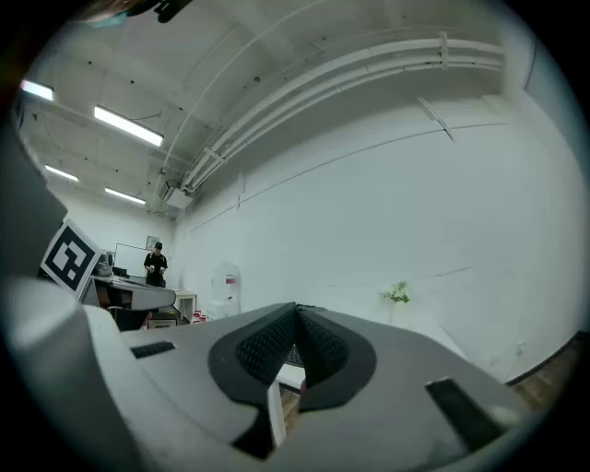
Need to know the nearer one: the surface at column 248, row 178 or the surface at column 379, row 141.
surface at column 379, row 141

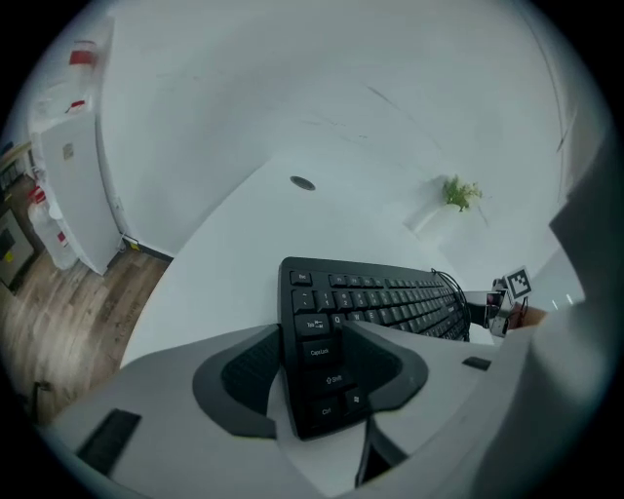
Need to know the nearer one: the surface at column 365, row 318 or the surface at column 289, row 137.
surface at column 365, row 318

